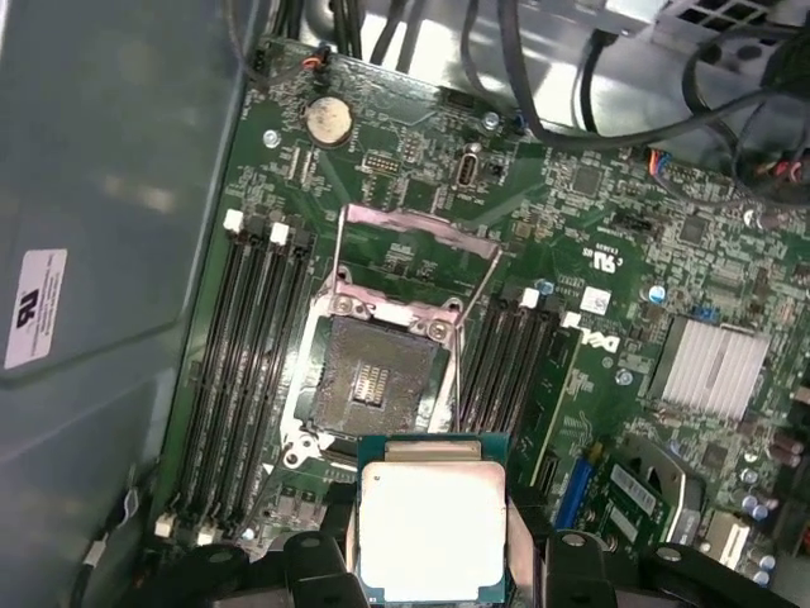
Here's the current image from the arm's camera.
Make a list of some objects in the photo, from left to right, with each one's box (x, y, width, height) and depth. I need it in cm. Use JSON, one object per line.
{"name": "green motherboard", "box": [153, 57, 657, 484], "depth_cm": 23.6}
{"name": "black RAM slot", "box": [176, 241, 67, 259], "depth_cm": 24.4}
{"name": "black RAM slot", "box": [192, 253, 73, 263], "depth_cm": 23.5}
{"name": "black RAM slot", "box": [213, 246, 73, 266], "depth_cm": 23.3}
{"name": "black RAM slot", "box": [218, 251, 71, 270], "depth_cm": 23.6}
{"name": "black cable", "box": [223, 0, 78, 91], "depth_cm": 21.2}
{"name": "black RAM slot", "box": [232, 244, 78, 283], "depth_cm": 25.1}
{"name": "black cable", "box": [332, 0, 19, 56], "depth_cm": 23.3}
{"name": "black cable", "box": [346, 0, 16, 60], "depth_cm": 23.5}
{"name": "black cable", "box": [370, 0, 38, 65], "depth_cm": 23.8}
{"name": "black cable", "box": [396, 0, 31, 73], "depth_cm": 23.9}
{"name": "black cable", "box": [459, 0, 33, 99], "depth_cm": 24.2}
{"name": "black RAM slot", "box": [461, 299, 96, 134], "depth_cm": 24.5}
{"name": "black cable", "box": [499, 0, 277, 152], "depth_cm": 17.6}
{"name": "blue connector slot", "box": [554, 457, 40, 72], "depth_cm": 25.1}
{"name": "black cable", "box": [580, 29, 38, 105], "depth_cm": 23.6}
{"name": "silver heatsink", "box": [651, 318, 119, 103], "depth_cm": 24.1}
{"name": "black cable", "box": [681, 24, 116, 129], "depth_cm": 22.4}

